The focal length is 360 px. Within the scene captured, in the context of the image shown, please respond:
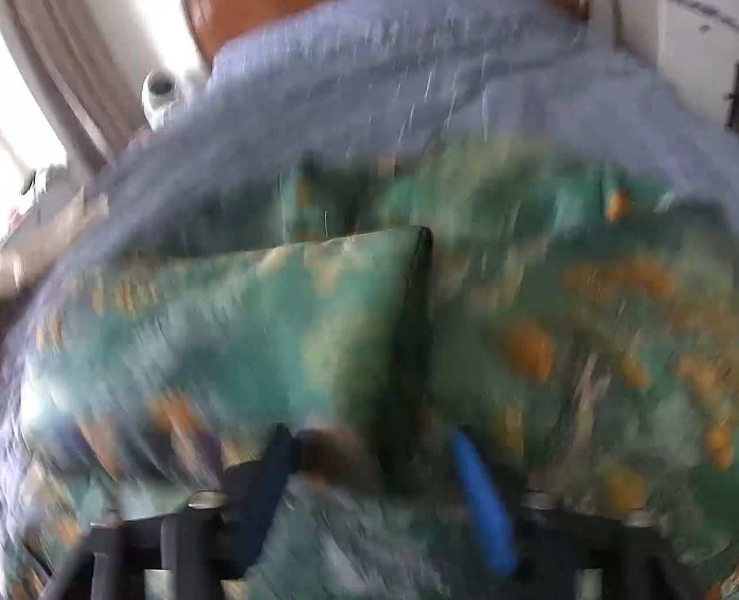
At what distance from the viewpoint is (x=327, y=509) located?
118 mm

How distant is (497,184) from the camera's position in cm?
20.9

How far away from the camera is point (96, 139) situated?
1457 mm

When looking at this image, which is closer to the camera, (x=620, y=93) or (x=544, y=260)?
(x=544, y=260)

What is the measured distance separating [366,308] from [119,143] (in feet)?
7.471

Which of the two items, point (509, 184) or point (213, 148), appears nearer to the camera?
point (509, 184)

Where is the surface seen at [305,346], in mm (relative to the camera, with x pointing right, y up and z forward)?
(-23, -16, 125)

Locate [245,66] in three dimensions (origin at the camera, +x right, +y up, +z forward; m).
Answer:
(-0.443, 0.860, 1.034)

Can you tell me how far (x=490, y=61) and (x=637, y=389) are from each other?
2.010ft

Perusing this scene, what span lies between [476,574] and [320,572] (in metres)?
0.057

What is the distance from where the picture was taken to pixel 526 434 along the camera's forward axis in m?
0.112

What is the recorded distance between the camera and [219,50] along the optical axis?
1.157 m

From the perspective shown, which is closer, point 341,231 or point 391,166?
point 341,231

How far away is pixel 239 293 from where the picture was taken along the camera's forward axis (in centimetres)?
14.9

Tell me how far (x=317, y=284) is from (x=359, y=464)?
6.7cm

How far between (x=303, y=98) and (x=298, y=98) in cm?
1.2

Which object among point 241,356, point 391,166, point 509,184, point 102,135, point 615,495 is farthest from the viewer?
point 102,135

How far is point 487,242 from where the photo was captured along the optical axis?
178mm

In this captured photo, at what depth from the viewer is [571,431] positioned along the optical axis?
10.8 cm

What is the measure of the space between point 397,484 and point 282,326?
0.240 feet

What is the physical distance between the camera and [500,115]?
1.100 feet

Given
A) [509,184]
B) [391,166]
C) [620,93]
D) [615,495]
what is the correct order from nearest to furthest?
[615,495] → [509,184] → [391,166] → [620,93]

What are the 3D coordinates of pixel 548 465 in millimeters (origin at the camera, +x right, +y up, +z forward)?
(64, -57, 105)
